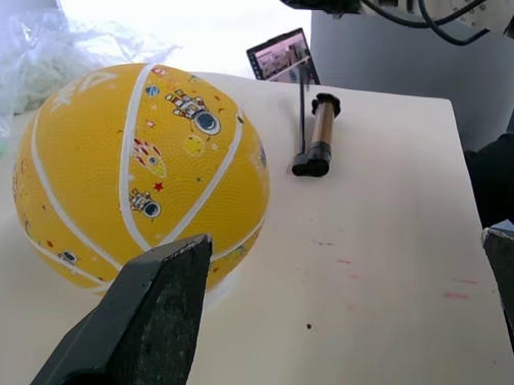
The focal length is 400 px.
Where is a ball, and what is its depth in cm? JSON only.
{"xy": [139, 158], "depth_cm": 22.7}
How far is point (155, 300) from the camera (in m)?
0.067
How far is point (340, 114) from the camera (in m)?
0.626
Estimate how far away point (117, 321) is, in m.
0.060
